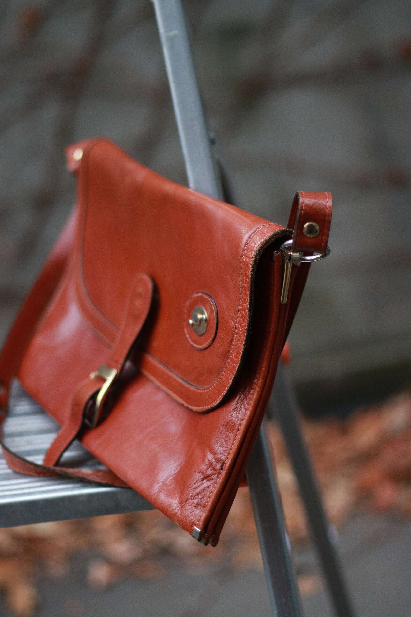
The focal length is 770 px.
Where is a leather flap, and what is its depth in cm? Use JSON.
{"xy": [175, 266], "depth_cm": 55.0}
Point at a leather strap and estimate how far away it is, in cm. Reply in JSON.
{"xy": [114, 361], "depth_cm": 57.6}
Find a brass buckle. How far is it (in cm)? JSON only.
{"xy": [102, 392], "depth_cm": 56.4}
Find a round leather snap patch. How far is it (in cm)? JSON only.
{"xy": [200, 320], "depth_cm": 51.5}
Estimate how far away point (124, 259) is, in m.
0.624
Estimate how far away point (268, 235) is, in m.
0.458
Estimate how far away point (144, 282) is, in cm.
57.9
